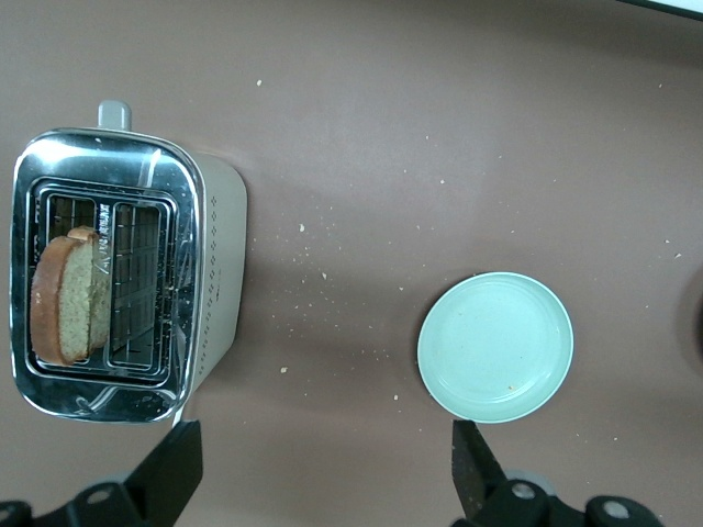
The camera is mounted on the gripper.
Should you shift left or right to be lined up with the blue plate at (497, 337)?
Right
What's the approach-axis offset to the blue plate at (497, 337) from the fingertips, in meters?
Roughly 0.381 m
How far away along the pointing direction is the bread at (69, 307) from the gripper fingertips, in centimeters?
Roughly 15.1 cm
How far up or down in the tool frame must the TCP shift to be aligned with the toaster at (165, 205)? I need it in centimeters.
9.6 cm up
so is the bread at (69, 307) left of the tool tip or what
Yes
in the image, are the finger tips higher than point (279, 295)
No
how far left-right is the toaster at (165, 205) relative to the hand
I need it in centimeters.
14.1 cm left
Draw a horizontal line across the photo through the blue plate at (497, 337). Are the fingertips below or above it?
Below
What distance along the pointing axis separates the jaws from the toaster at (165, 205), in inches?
Roughly 7.2 in
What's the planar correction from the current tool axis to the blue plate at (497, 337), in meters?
0.193 m right and 0.061 m down
